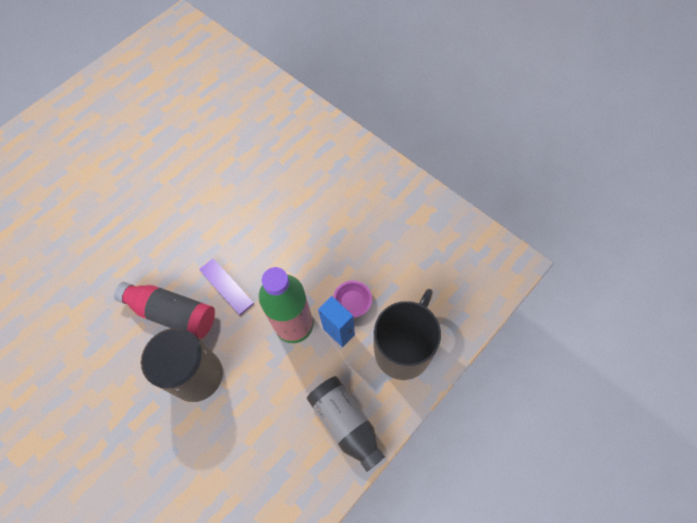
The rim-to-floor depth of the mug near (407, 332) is 8.8 cm.
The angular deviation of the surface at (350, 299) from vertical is 89°.
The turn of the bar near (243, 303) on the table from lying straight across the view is 47°.
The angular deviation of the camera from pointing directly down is 24°.
